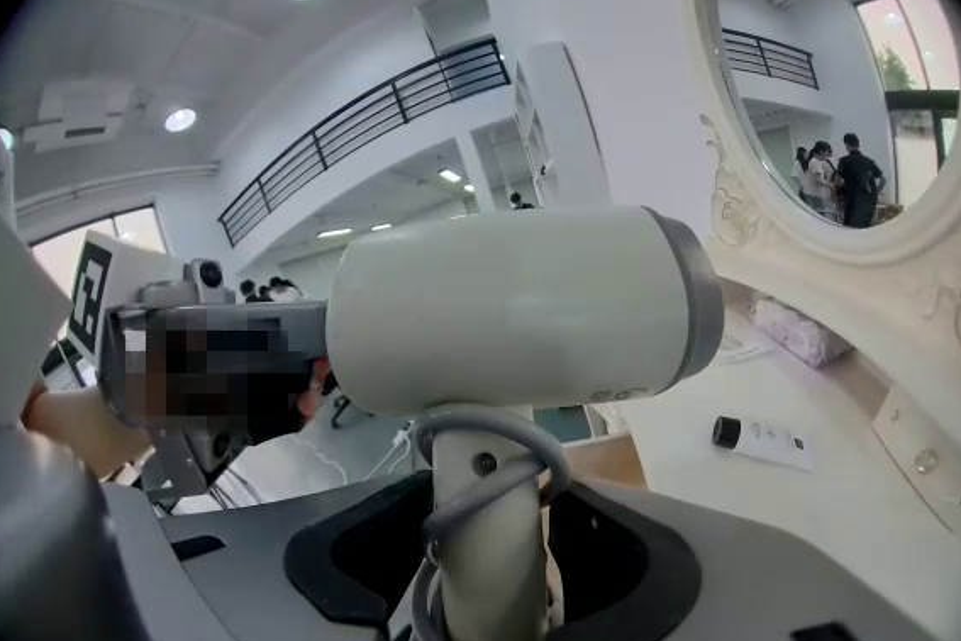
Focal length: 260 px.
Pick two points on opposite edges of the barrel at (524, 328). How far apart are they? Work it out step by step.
Actual size ~ 6.3 cm
Opposite edges: (517, 212), (530, 406)
Size in pixels = sqrt((530 - 517)**2 + (406 - 212)**2) = 194 px
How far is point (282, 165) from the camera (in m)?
3.090
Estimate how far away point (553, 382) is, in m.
0.075
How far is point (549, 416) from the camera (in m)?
1.362
